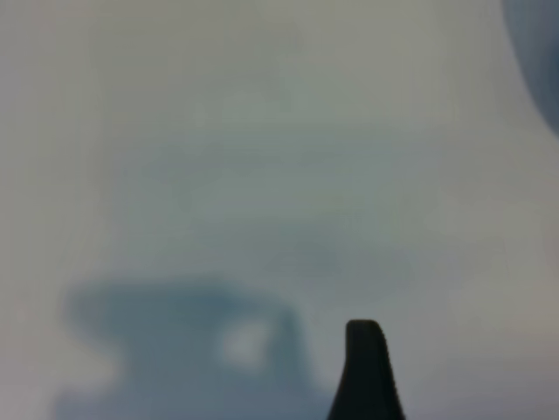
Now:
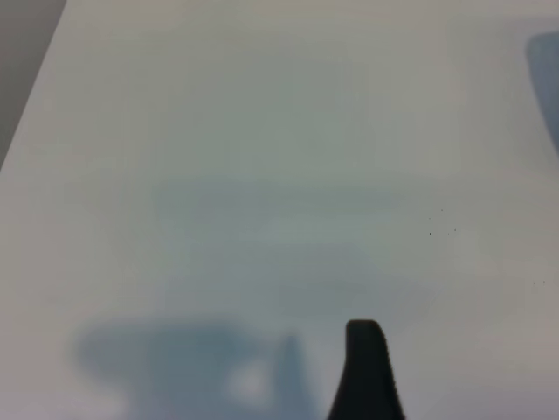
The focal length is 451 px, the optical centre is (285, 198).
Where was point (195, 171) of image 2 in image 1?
[162, 146]
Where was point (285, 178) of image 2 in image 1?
[259, 149]
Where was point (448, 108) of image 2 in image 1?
[429, 61]
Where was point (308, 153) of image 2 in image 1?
[283, 120]
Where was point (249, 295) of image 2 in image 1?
[229, 276]
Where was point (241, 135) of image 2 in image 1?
[210, 104]
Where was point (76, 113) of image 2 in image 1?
[27, 89]
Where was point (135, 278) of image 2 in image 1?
[108, 267]
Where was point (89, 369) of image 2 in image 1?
[66, 366]
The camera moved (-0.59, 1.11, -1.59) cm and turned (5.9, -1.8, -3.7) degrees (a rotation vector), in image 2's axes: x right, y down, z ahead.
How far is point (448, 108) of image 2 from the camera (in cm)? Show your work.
In image 1: (429, 61)
Lens distortion: small
With the camera's turn undone = (429, 61) rotated by (-5.9, 1.8, 3.7) degrees = (448, 119)
Disparity in y = 119 - 108 = 11 px
Pixels from centre = 119 - 198 = -79 px
Depth = (focal length * move down - pixels from centre * move ahead) / disparity = (451 * 1.11 - (-79) * (-1.59)) / 11 = (500.61 - 125.61) / 11 = 375 / 11 = 34.1 cm
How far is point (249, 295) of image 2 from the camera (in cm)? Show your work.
In image 1: (229, 276)
Lens distortion: small
With the camera's turn undone = (229, 276) rotated by (-5.9, 1.8, 3.7) degrees = (236, 321)
Disparity in y = 321 - 295 = 26 px
Pixels from centre = 321 - 198 = 123 px
Depth = (focal length * move down - pixels from centre * move ahead) / disparity = (451 * 1.11 - 123 * (-1.59)) / 26 = (500.61 - (-195.57)) / 26 = 696.18 / 26 = 26.8 cm
